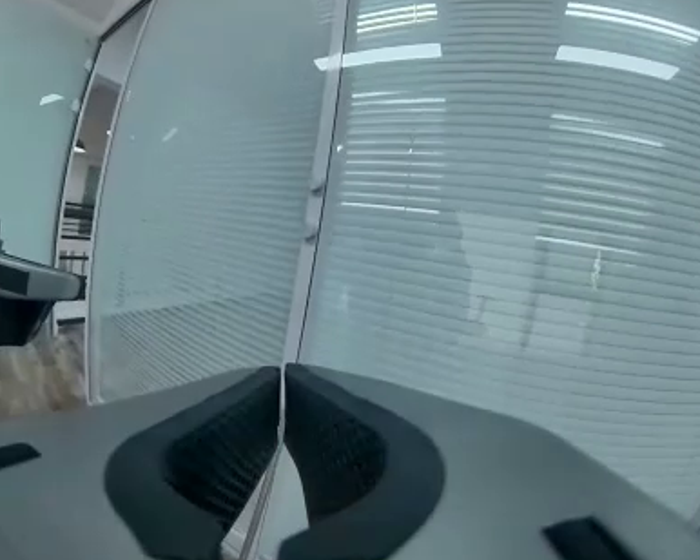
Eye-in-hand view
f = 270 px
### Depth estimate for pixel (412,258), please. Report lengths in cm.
50.2 centimeters.

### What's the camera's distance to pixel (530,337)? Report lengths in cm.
45.2 centimeters.

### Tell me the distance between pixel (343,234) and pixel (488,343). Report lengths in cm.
32.8 centimeters.

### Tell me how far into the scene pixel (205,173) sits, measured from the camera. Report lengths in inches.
25.6 inches.

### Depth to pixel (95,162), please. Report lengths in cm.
138.3 centimeters.

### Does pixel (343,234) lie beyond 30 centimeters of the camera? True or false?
True.

